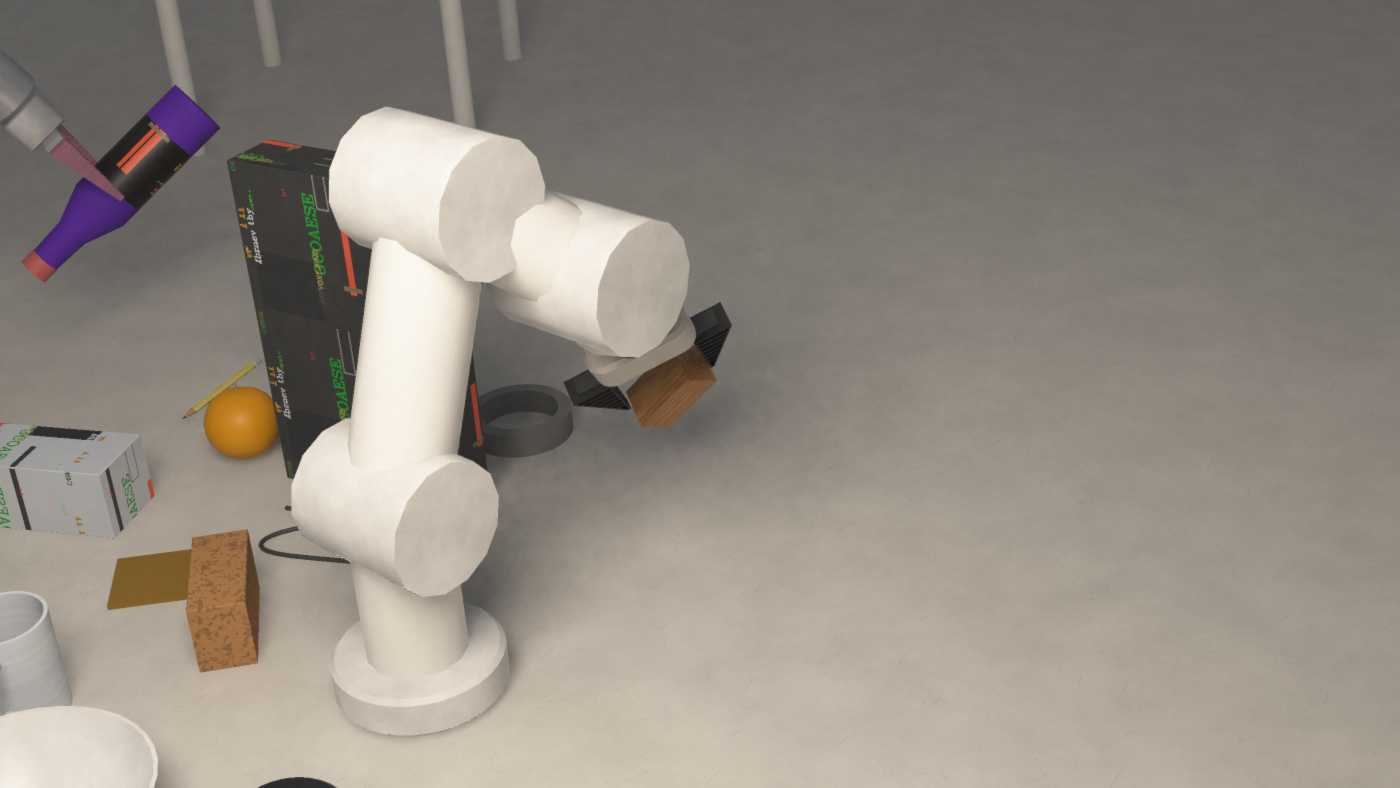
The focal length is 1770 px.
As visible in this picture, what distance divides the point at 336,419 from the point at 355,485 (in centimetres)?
34.5

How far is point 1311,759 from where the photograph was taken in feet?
4.080

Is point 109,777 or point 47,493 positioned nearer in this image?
point 109,777

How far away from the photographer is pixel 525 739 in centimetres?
130.6

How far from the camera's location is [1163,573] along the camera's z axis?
1449mm

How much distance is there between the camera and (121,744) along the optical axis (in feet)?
4.128

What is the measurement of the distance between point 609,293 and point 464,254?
10.8 cm

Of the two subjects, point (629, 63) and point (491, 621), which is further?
point (629, 63)

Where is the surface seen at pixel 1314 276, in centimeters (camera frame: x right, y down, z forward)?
(66.8, -12.8, 191.8)

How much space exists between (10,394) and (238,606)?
23.65 inches

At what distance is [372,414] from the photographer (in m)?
1.242

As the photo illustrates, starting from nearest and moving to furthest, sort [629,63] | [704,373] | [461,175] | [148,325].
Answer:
[461,175], [704,373], [148,325], [629,63]

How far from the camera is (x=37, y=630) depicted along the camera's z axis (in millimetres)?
1316

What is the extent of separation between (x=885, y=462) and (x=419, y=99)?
122.4cm

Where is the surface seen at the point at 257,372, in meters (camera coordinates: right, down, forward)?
(-0.463, -0.022, 1.846)

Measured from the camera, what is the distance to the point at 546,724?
1320mm

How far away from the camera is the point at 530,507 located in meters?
1.587
